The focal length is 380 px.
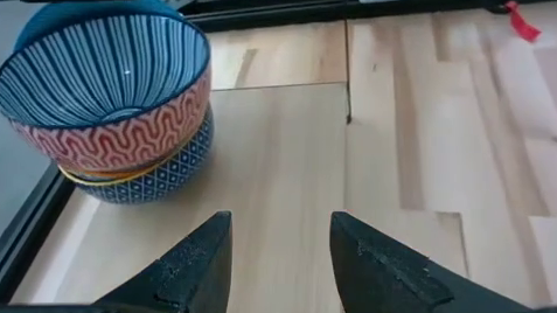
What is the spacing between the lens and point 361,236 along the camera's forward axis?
0.089 m

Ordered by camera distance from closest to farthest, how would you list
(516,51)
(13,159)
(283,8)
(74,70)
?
(74,70)
(516,51)
(283,8)
(13,159)

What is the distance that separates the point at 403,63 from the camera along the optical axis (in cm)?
41.6

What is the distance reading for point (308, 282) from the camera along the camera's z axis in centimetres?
23.6

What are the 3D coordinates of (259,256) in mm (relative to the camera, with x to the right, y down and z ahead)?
(-13, 67, 252)

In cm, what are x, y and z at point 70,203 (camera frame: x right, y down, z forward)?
(-21.2, 4.8, 36.7)

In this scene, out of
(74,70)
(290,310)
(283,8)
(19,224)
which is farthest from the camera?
(283,8)

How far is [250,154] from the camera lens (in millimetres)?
311

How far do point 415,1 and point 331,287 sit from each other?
372 millimetres

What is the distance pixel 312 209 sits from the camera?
0.882 ft

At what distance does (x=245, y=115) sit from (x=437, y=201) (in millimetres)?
174

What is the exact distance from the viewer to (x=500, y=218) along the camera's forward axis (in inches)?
11.32

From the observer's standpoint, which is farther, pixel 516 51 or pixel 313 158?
pixel 516 51

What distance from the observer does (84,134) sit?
0.198 meters

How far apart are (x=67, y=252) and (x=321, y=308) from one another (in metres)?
0.242

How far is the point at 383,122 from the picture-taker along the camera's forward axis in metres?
0.367

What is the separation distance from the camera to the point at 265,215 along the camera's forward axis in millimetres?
272

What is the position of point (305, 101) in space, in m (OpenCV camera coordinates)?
(0.023, -0.049, 0.339)

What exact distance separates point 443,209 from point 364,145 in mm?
87

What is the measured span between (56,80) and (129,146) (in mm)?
105

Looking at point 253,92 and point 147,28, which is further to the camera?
point 253,92

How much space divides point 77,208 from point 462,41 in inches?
17.31

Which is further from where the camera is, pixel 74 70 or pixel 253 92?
pixel 253 92
